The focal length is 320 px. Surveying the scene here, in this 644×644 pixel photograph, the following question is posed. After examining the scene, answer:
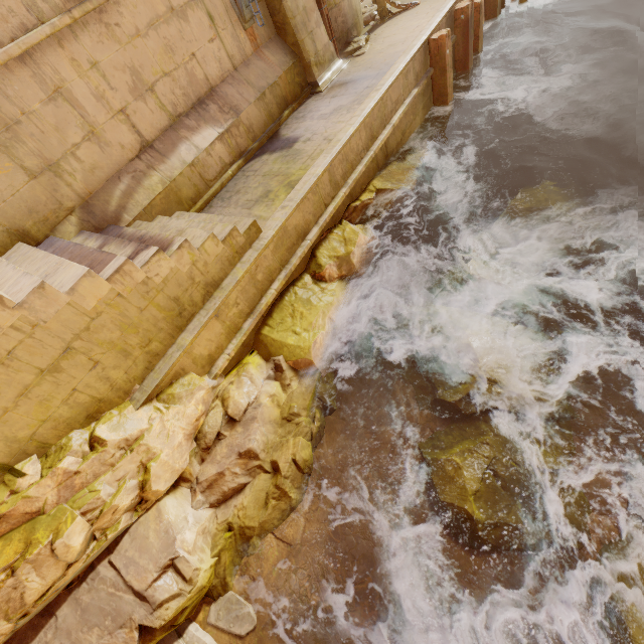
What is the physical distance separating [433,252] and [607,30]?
31.2 feet

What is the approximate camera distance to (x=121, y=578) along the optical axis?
11.7 ft

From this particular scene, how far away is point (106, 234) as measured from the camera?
531cm

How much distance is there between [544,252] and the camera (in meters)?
5.41

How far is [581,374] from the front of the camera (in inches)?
170

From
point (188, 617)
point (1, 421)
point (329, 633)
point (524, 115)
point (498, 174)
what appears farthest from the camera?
point (524, 115)

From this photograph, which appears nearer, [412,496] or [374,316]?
[412,496]

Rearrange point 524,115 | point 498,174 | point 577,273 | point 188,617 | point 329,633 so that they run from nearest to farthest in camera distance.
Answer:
point 329,633
point 188,617
point 577,273
point 498,174
point 524,115

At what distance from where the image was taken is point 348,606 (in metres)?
3.58

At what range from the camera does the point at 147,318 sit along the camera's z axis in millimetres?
4117

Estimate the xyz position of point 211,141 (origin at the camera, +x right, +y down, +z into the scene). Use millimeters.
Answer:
(-2242, -3675, 6551)

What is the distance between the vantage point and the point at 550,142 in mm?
7648

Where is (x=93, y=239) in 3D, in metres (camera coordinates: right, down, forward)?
(-3.51, -1.26, 4.94)

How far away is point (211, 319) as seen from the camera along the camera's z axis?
4707 millimetres

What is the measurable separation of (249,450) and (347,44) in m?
10.6

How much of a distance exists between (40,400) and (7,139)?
3.90 m

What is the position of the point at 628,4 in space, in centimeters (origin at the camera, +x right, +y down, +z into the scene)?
(934, -968, 982)

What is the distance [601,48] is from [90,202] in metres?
13.5

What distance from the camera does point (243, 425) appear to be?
15.2 feet

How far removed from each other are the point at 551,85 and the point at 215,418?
11971 mm

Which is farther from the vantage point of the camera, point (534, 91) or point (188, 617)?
point (534, 91)

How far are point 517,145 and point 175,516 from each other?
33.9ft

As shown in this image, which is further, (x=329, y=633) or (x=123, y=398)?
(x=123, y=398)
